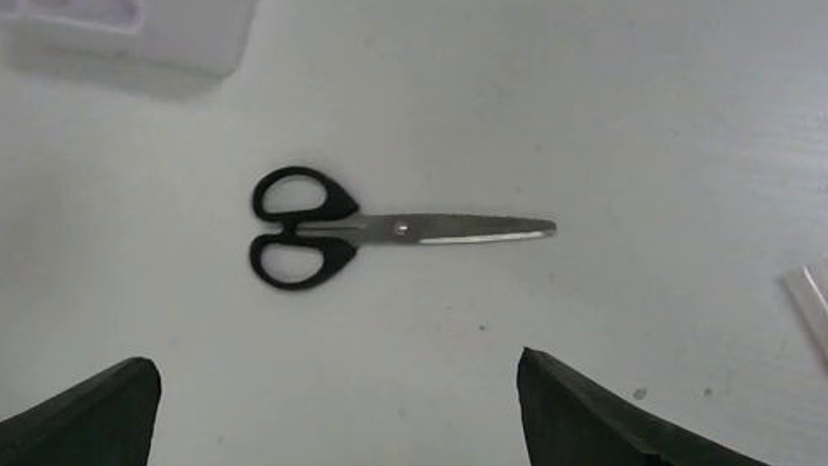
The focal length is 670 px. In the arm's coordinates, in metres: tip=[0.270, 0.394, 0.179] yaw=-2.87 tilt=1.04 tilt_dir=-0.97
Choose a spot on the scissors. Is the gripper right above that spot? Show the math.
Scissors: pixel (332, 227)
Where the gripper would land: (531, 351)
Error right in the picture ≈ -0.096 m
Error up in the picture ≈ 0.062 m
Picture right, in the arm's axes = (cos(yaw), sin(yaw)) = (cos(-2.87), sin(-2.87)) = (-0.963, -0.268)
Picture up, in the arm's axes = (-sin(yaw), cos(yaw)) = (0.268, -0.963)
Move = error right × picture right + error up × picture up = -0.096 × (-0.963, -0.268) + 0.062 × (0.268, -0.963) = (0.109, -0.034) m
Goal = tip + move = (0.270, 0.394) + (0.109, -0.034) = (0.379, 0.360) m
Distance to move = √(0.109² + (-0.034)²) = 0.114 m
Lined up (within 0.02 m)? 0.114 ≥ 0.02, so no
